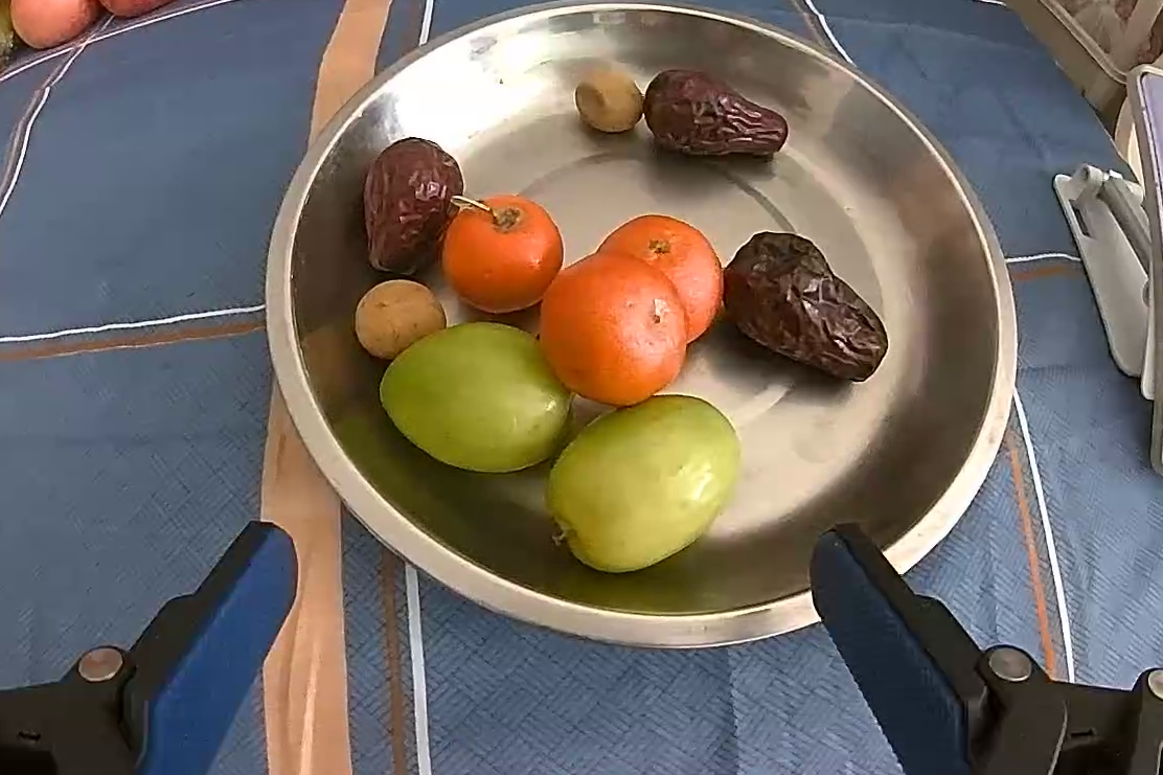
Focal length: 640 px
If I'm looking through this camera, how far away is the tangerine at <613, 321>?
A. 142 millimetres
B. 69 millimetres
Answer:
A
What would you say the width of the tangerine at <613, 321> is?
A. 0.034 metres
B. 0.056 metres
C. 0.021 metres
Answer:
A
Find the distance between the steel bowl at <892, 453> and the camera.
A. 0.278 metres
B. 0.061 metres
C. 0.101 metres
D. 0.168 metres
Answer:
D
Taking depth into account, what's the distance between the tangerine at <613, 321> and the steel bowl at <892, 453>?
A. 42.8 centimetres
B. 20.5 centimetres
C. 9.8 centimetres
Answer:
C
